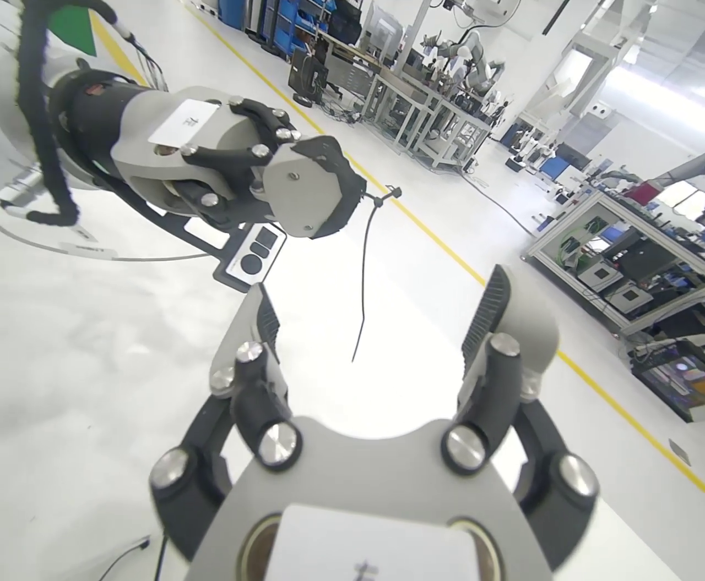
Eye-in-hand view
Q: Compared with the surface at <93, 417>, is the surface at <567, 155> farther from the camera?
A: yes
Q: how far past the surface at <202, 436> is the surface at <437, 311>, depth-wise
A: The distance from the camera to the surface at <437, 311> exceeds that to the surface at <202, 436> by 1.55 m.
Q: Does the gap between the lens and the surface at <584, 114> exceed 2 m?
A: yes
